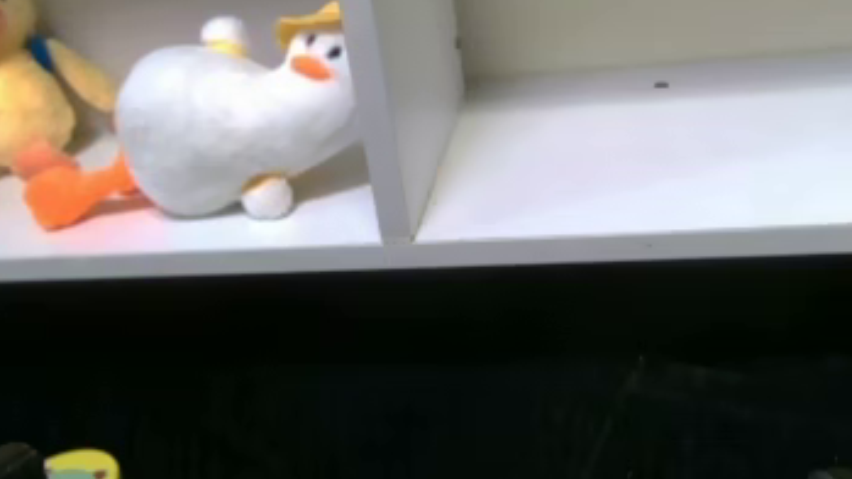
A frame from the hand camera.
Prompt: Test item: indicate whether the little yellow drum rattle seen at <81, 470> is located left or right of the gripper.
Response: I'd say left.

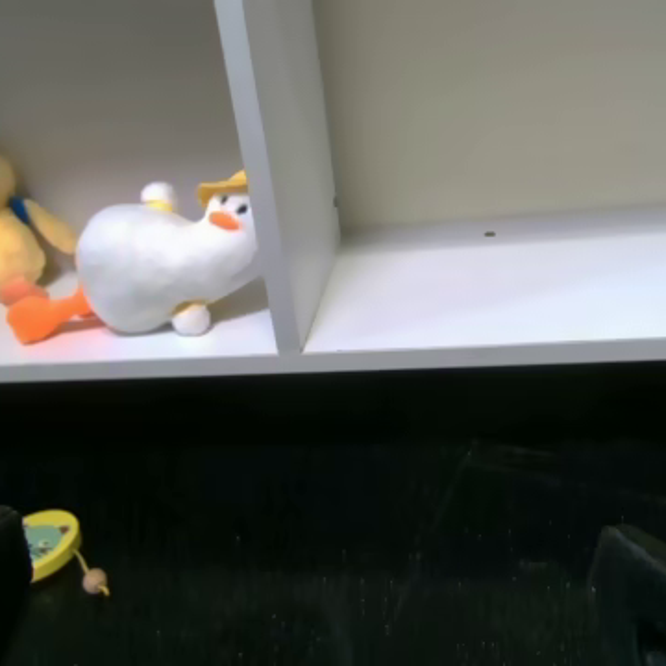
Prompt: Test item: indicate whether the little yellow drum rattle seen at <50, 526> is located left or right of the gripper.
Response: I'd say left.

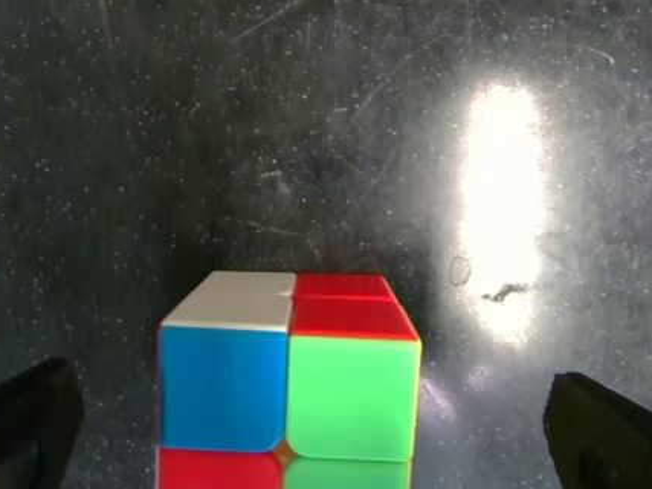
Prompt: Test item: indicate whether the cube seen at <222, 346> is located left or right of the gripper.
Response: I'd say left.

